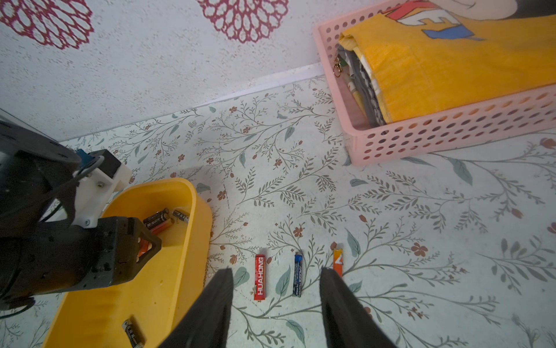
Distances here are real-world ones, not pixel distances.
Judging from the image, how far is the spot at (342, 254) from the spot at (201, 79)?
Estimated: 0.453 metres.
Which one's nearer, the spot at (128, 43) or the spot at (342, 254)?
Going with the spot at (342, 254).
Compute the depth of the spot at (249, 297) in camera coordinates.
It's roughly 0.243 metres from the lens.
